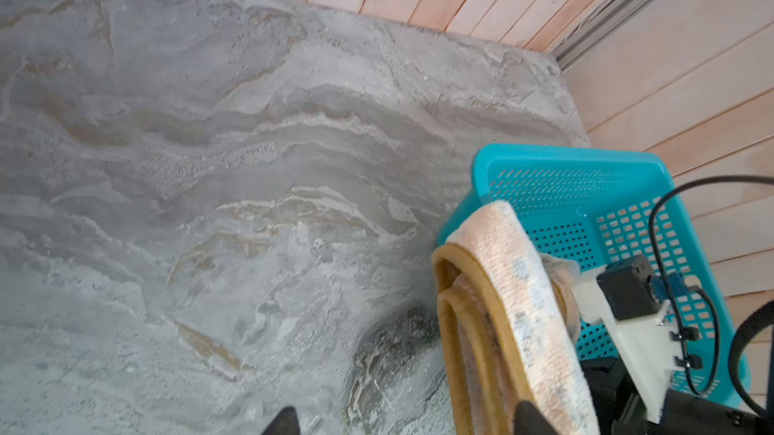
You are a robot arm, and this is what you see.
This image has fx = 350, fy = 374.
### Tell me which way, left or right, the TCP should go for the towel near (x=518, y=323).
right

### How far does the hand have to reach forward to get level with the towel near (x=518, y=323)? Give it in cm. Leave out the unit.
7.6

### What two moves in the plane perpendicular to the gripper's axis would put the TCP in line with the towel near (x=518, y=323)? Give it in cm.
5.9 to the right, 3.5 down

